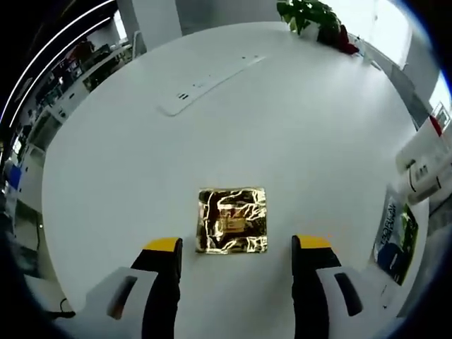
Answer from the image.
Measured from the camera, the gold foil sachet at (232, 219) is 13.1 centimeters away.
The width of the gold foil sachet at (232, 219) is 6.4 centimeters.
